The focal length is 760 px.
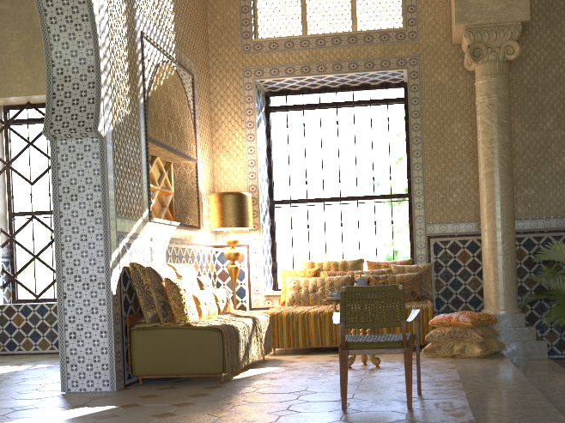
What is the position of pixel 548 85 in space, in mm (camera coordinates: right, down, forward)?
(4709, -2235, 13447)

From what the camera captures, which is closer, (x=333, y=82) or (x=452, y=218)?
(x=452, y=218)

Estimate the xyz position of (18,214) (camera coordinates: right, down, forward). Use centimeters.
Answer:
(-529, 9, 1573)

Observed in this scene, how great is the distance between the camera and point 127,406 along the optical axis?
8149mm

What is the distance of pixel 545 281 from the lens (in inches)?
468

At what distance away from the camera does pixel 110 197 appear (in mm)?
9597

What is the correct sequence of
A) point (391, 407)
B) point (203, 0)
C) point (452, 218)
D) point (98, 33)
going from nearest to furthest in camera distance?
point (391, 407)
point (98, 33)
point (452, 218)
point (203, 0)

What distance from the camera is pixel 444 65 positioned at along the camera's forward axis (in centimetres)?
1381

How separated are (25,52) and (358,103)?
21.2 feet

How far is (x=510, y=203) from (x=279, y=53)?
5072 millimetres

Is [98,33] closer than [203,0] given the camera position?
Yes

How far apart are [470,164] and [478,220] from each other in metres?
1.03

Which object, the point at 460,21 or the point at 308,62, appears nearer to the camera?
the point at 460,21

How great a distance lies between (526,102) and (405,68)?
2248 millimetres

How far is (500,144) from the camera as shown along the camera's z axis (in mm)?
12629

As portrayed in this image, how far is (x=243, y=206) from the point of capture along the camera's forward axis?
13241 mm

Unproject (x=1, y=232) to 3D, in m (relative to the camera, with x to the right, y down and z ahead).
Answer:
(-5.56, 0.45, 15.53)

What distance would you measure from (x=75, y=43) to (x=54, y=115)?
35.8 inches

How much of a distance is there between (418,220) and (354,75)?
9.65 feet

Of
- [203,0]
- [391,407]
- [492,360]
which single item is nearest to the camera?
[391,407]

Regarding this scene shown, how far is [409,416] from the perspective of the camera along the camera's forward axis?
6.75m

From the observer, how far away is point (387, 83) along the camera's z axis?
1493cm

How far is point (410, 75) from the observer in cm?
1391
